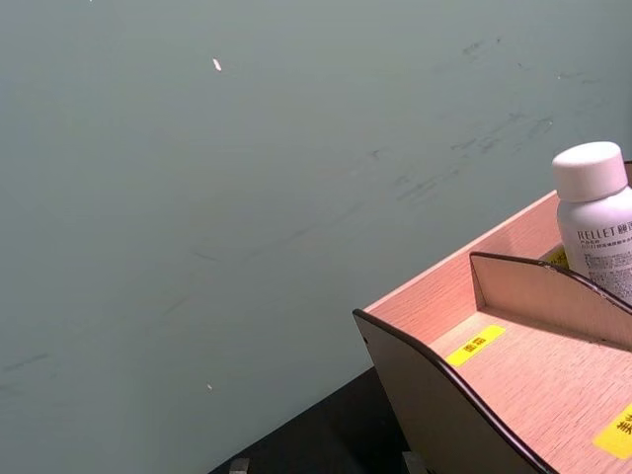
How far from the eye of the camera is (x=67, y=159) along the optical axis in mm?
324

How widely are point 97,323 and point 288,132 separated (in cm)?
25.1

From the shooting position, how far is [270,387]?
41.7 cm

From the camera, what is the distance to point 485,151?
445mm

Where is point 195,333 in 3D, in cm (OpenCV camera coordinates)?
(-12.1, 10.1, 38.3)

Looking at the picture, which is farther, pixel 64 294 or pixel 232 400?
pixel 232 400

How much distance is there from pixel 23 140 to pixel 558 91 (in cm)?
55.5

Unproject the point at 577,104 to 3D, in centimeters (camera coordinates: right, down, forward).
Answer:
(31.8, -15.6, 47.2)

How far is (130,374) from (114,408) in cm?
3.7

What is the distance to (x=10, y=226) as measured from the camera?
32.0 cm

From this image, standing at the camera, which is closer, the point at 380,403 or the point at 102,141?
the point at 102,141

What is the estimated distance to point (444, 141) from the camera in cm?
42.7

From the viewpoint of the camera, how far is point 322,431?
1.255ft

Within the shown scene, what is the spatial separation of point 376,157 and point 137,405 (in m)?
0.34

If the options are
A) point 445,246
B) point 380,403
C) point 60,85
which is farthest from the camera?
point 445,246

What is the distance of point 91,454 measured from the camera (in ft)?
1.23

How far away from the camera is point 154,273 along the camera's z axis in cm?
36.1

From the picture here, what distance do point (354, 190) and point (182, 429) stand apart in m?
0.30

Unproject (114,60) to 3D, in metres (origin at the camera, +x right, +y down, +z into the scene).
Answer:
(-0.170, -0.142, 0.321)

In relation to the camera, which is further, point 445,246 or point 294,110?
point 445,246

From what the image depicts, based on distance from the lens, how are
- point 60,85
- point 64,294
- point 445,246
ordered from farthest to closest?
point 445,246
point 64,294
point 60,85

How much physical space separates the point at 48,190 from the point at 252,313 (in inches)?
8.31

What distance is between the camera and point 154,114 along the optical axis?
1.107ft
